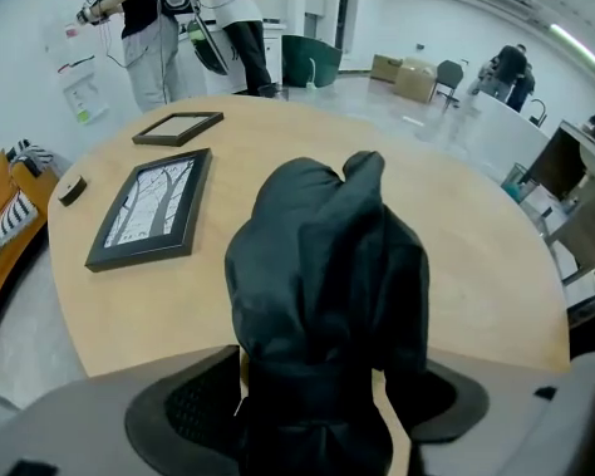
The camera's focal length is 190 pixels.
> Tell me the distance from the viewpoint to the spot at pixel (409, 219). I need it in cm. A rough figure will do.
approx. 17 cm
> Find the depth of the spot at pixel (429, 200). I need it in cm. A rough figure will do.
approx. 19 cm
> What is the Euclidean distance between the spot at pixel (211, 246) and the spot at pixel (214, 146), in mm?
approx. 181 mm
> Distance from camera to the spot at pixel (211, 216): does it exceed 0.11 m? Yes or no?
yes
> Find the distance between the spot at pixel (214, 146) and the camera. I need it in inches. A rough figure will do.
approx. 10 in
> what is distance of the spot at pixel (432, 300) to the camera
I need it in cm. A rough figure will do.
approx. 12 cm
